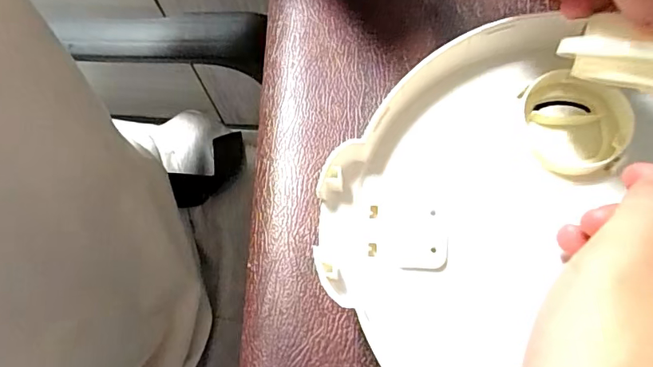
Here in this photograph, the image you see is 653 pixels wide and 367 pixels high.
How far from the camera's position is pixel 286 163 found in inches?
10.67

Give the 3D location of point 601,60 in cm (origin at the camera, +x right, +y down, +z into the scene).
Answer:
(10.1, -4.5, 17.6)

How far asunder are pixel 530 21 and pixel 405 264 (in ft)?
0.424

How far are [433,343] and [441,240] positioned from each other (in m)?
0.044

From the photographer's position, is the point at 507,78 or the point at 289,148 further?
the point at 289,148

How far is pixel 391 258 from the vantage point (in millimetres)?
217

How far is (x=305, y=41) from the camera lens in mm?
297

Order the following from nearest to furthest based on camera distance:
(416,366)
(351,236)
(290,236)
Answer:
(416,366) < (351,236) < (290,236)

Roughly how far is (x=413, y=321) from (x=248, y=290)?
0.090 meters

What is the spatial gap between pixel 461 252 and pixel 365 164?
6.0 cm

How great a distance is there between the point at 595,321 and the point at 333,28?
22.8 centimetres

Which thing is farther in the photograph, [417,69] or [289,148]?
[289,148]

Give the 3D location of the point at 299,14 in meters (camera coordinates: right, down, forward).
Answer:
(-0.017, -0.107, 0.303)

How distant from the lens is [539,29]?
232mm

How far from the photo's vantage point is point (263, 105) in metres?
0.287

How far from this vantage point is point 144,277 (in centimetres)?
35.2

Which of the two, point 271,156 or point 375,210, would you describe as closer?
point 375,210

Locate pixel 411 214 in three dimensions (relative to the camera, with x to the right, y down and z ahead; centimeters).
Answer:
(3.9, 1.4, 22.3)

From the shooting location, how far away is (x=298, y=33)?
0.298m

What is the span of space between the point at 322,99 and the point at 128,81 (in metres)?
0.757

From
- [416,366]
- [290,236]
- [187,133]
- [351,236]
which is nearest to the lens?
[416,366]

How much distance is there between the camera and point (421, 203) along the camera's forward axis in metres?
0.223

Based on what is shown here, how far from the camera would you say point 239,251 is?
1.438 feet
